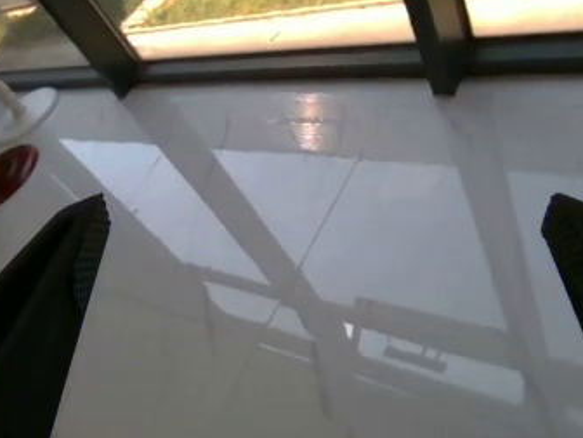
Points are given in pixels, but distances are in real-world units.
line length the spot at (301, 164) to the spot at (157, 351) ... 530 mm
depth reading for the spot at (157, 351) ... 1161 mm
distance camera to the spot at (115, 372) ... 1184 mm
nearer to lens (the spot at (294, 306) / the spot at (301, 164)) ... the spot at (294, 306)
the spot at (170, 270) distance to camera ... 1287 mm
